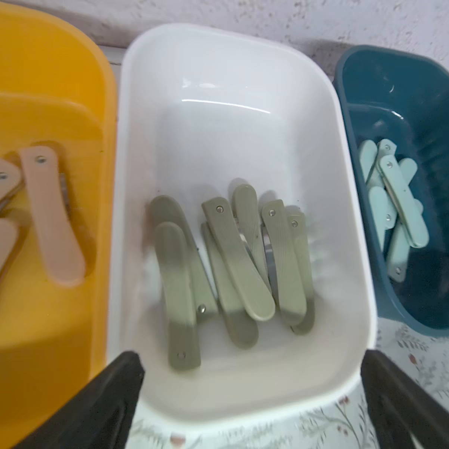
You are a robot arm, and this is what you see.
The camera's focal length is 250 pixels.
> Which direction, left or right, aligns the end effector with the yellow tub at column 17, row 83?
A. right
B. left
B. left
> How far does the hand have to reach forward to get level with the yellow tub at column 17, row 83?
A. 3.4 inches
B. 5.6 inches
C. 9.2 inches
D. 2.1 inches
B. 5.6 inches
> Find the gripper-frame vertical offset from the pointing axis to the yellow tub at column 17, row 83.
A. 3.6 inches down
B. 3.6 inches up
B. 3.6 inches up
